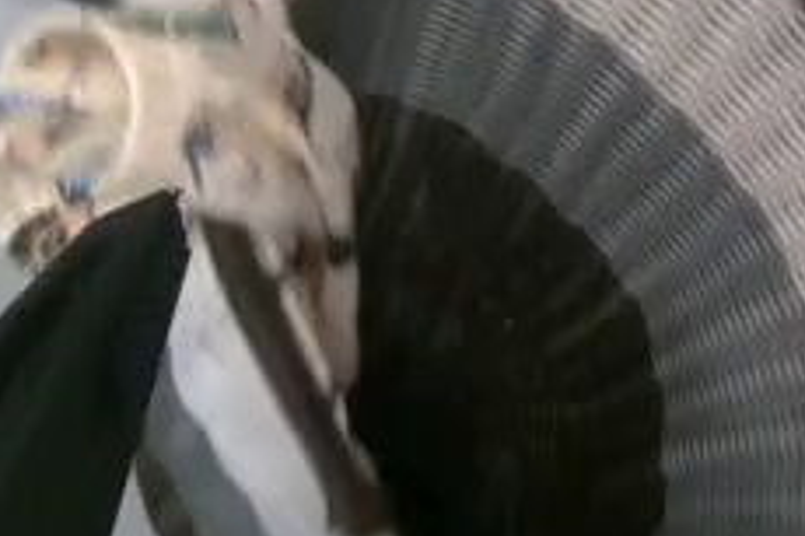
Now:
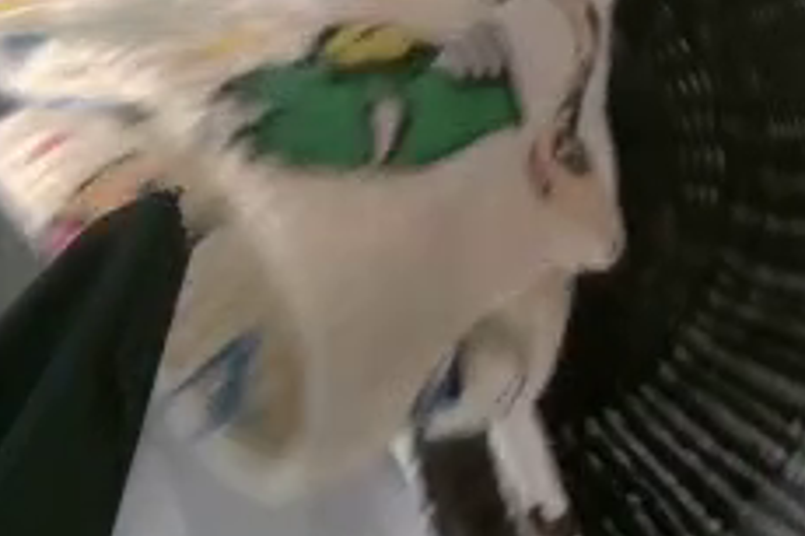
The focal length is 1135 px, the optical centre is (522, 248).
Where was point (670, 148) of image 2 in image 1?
[497, 380]
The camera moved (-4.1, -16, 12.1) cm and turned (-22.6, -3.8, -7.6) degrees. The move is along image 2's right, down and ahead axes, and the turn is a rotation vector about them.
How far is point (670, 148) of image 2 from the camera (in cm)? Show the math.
Same point in image 1: (497, 380)
Lens distortion: small
With the camera's turn undone = (497, 380) rotated by (22.6, 3.8, 7.6) degrees = (586, -75)
Shift in y = -75 − 148 = -223 px
Pixels from centre = -75 − 248 = -323 px
Depth = (focal length × move down − pixels from centre × move ahead) ÷ shift = (1135 × (-16) − (-323) × 12.1) ÷ (-223) = (-18160 − (-3908.3)) ÷ (-223) = -14251.7 ÷ (-223) = 63.9 cm
